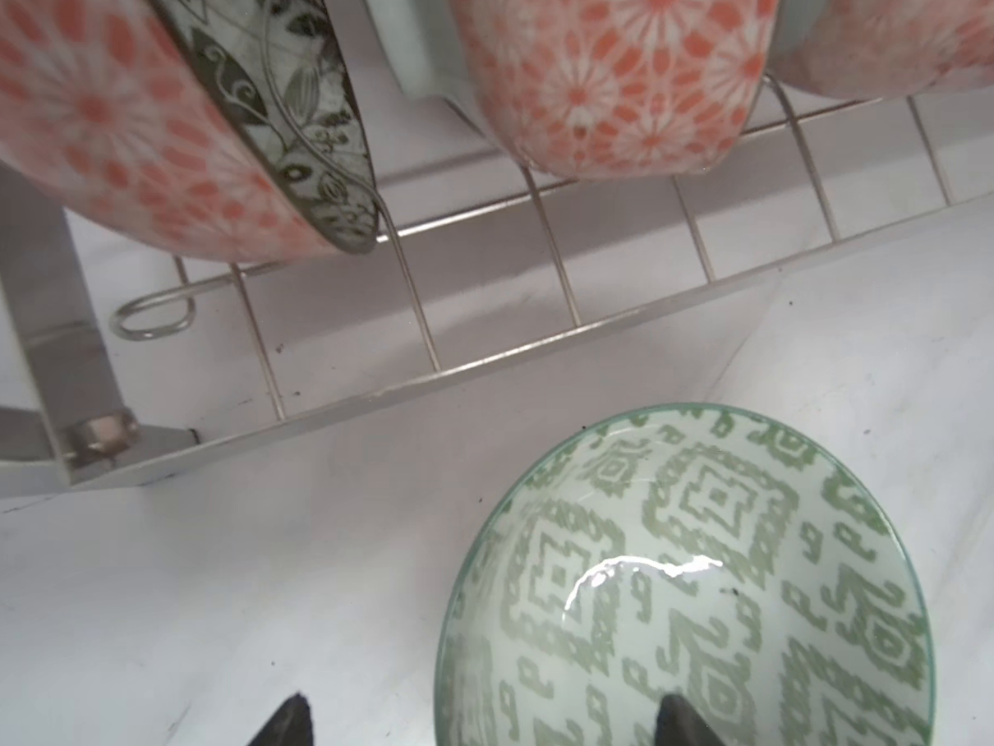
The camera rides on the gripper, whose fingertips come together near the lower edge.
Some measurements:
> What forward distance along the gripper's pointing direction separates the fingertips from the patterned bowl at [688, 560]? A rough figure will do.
Approx. 8 centimeters.
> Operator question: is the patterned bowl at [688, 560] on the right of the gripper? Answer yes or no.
Yes.
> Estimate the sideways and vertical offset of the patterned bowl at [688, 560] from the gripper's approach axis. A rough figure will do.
7 centimeters right, 3 centimeters down.
